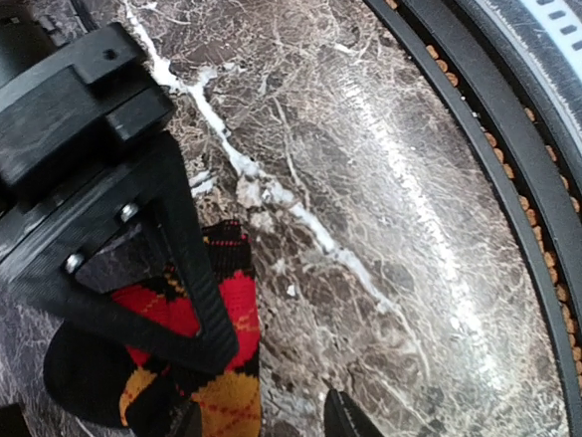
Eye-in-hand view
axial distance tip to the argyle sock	3.6 centimetres
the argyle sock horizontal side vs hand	left
